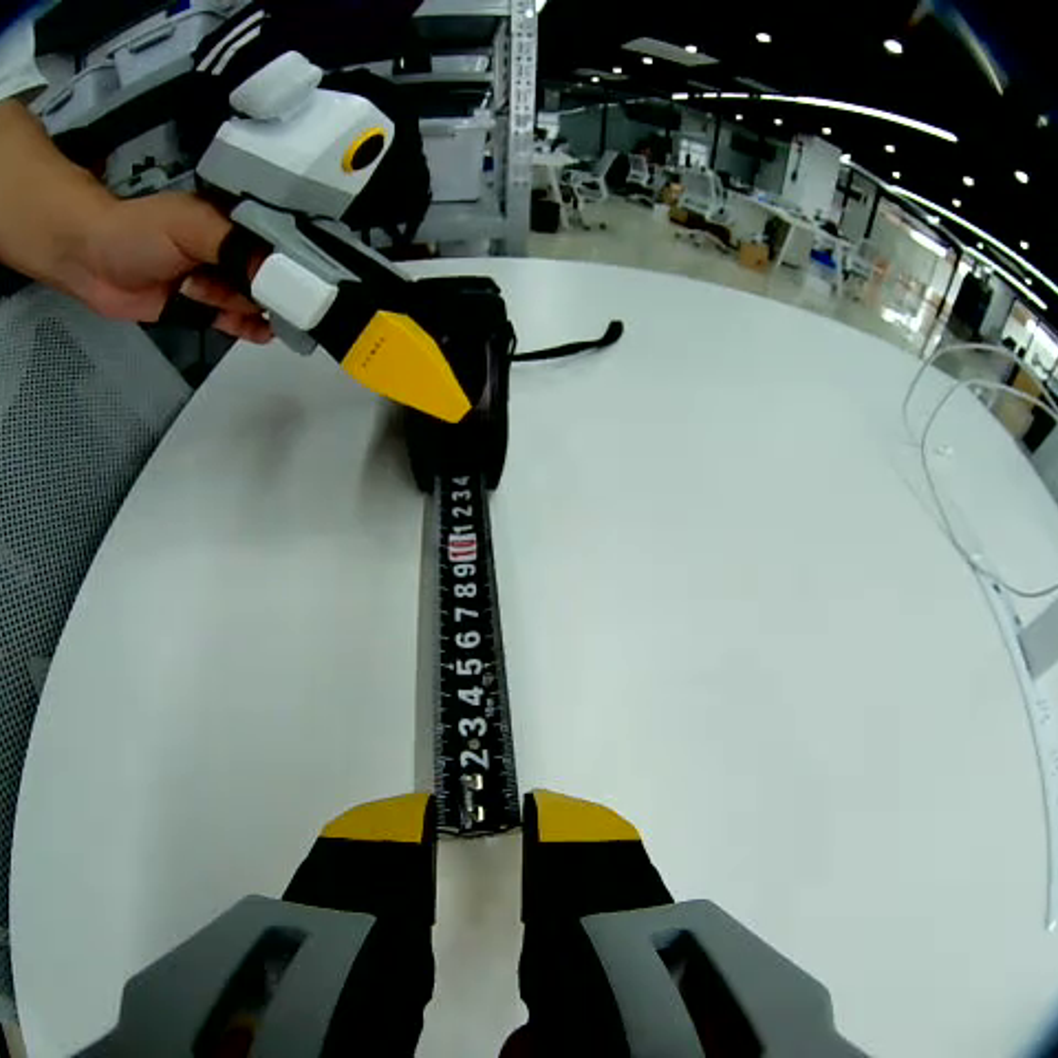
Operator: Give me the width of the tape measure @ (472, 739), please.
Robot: 2.0 cm.
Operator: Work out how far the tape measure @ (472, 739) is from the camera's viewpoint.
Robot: 11.6 cm.
